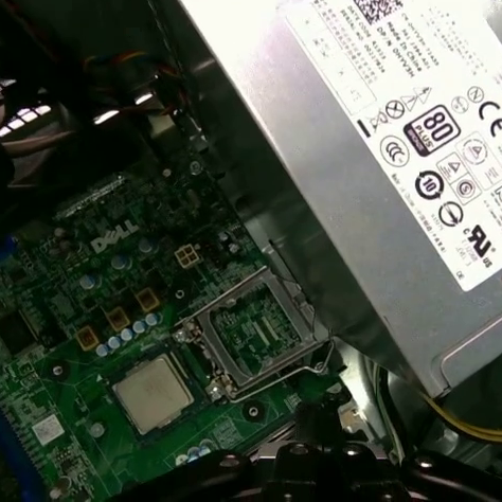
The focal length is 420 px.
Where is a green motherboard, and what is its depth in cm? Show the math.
Location: (130, 335)
Edge pixels: (3, 412), (267, 264)
Size in the image = √((267 - 3)² + (412 - 264)²) = 303 px
True size ≈ 15.9 cm
Distance from the camera = focal length × true size / size in the image = 420 × 15.9 / 303 = 22.0 cm
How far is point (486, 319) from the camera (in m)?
0.095
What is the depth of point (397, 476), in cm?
10.1
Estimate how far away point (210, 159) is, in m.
0.240
